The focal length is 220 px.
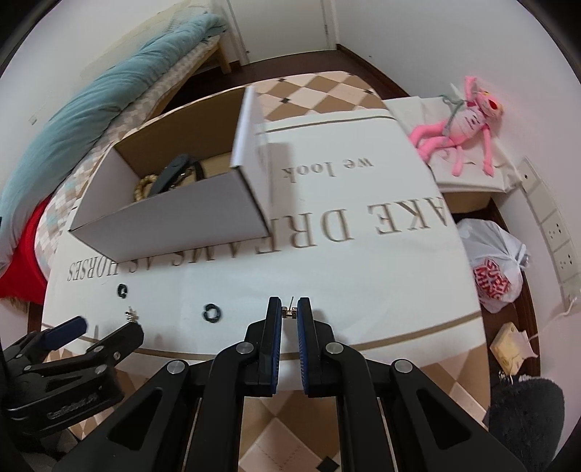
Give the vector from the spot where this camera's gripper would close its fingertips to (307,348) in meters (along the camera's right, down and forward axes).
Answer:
(0.006, 0.002, -0.050)

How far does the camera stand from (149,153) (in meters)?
0.201

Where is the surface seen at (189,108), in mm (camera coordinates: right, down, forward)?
(-94, -131, 168)

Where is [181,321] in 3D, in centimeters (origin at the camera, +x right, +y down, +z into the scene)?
(-8.1, 5.6, 14.9)

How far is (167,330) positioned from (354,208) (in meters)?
0.173

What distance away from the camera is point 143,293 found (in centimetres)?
16.5

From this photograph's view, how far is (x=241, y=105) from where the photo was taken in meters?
0.175

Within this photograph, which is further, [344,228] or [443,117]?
[443,117]

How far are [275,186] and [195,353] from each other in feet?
0.485

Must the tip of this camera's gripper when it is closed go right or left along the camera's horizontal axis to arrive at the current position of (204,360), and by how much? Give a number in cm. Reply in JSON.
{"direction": "left", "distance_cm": 6.0}

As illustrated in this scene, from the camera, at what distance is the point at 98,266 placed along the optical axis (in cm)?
19.2

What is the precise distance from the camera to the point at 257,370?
2.78 inches

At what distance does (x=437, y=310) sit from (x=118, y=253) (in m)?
0.269

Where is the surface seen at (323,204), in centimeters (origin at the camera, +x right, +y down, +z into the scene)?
(2.7, -3.3, 17.1)

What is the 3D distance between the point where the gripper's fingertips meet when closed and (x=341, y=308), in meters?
0.033

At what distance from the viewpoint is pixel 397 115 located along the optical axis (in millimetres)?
566

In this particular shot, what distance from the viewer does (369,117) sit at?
21.6 centimetres

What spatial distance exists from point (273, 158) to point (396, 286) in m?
0.158

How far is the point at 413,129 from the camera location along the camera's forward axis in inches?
20.19

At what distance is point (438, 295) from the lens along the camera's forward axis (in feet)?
0.409

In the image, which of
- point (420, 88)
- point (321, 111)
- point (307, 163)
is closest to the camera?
point (307, 163)

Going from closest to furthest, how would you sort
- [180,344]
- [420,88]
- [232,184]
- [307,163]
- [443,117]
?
[232,184] < [180,344] < [307,163] < [443,117] < [420,88]

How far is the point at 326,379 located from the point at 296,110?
0.912 feet

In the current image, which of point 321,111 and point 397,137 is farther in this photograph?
point 321,111

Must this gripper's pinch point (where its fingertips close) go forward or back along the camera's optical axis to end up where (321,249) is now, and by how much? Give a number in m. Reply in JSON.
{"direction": "forward", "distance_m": 0.026}

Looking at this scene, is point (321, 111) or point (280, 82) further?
point (280, 82)
